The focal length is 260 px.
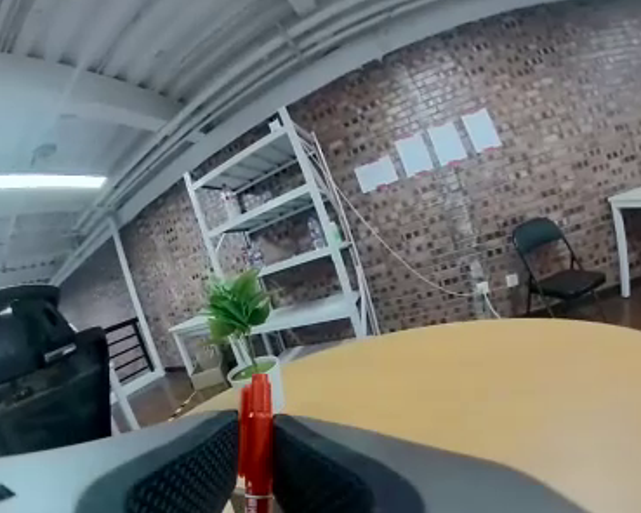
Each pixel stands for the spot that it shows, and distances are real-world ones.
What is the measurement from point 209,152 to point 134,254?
1.843 metres

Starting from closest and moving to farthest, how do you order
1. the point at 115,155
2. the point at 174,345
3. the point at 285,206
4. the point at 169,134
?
the point at 285,206, the point at 169,134, the point at 115,155, the point at 174,345

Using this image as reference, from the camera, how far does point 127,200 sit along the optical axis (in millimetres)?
2918

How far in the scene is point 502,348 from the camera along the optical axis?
0.445m

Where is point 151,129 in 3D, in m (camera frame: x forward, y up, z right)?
(1.986, 1.210, -1.466)

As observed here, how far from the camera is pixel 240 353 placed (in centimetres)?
197.8

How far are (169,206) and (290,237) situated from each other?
5.298 feet

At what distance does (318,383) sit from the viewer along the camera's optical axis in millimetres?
529

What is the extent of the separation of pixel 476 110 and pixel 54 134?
3.505m

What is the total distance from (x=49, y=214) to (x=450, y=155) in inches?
182.72

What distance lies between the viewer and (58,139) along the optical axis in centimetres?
164.1

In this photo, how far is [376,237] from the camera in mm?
2104

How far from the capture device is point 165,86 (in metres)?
1.935

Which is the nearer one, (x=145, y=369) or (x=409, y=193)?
(x=409, y=193)

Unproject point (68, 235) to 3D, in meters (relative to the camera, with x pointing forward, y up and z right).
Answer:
(3.159, 0.483, -4.124)

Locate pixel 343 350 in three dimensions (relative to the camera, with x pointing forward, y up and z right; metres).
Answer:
(0.674, -0.246, 0.065)

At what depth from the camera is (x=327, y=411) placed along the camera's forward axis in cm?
41.8

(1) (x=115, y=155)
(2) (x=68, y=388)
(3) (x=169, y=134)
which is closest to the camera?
(2) (x=68, y=388)

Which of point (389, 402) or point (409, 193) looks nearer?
point (389, 402)

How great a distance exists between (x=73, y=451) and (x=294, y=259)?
167.0cm

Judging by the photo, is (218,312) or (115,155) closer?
(218,312)

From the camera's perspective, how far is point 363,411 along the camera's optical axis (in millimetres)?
393

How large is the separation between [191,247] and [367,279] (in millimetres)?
1915
